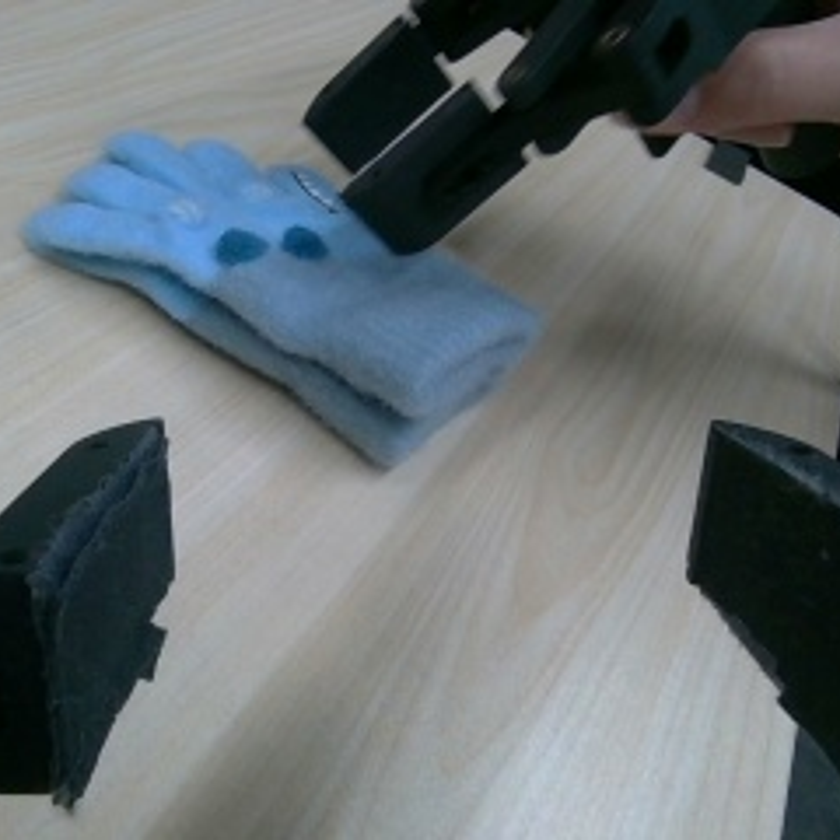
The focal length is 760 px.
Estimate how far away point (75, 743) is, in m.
0.070
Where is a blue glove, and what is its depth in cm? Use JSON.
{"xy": [379, 330], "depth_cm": 18.6}
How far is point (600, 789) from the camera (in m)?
0.152
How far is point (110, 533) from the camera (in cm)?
7.7
